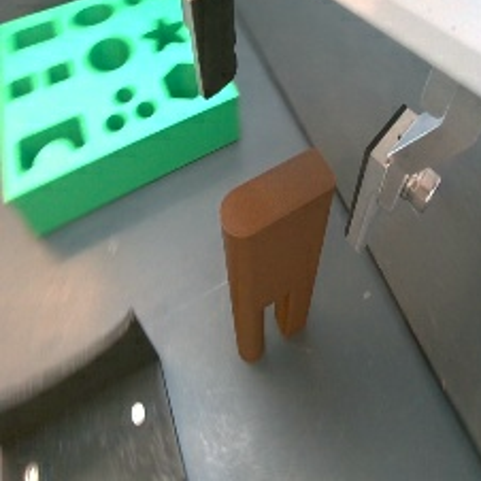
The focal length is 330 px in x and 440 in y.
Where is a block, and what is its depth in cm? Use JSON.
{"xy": [101, 101], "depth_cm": 34.9}
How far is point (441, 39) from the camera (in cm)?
7.3
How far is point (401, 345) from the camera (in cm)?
28.9
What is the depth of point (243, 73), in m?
0.452
